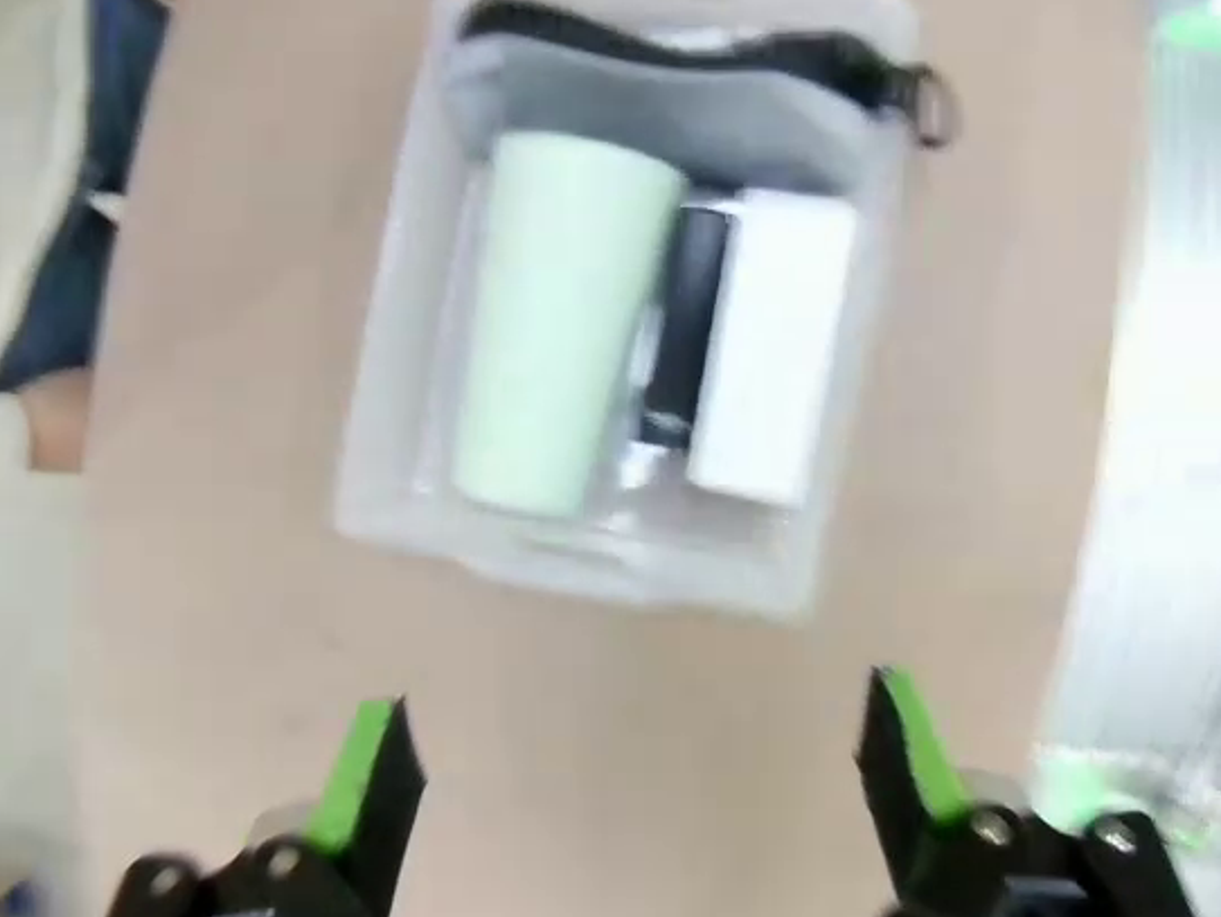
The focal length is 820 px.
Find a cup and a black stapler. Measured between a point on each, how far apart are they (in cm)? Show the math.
Cup: at (553, 323), depth ≈ 34.7 cm
Black stapler: at (690, 323), depth ≈ 35.5 cm
Offset across the image ≈ 6.0 cm
Depth offset = 35.5 - 34.7 = 0.8 cm
Total distance = √(offset across the image² + depth offset²) = √(6.0² + 0.8²) = 6.1 cm
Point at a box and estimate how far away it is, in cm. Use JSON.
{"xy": [776, 348], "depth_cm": 33.6}
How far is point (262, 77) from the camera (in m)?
0.43
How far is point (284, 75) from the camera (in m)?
0.42
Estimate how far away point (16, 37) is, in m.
0.37
